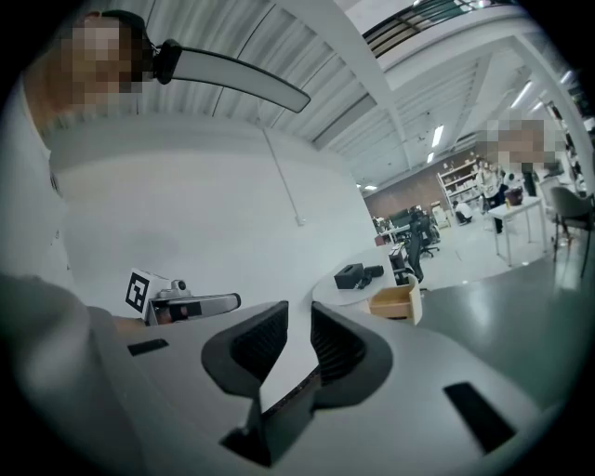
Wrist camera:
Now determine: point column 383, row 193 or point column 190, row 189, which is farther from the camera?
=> Point column 383, row 193
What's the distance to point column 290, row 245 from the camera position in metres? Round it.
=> About 1.14m
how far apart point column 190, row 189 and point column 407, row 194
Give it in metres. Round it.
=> About 6.24m
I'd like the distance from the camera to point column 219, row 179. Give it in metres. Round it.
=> About 0.89m
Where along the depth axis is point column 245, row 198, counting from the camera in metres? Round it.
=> About 0.99m
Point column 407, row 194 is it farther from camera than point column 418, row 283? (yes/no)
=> Yes
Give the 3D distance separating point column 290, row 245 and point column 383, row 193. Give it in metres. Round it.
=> About 5.53m
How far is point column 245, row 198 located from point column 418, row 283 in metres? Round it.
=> About 2.33m
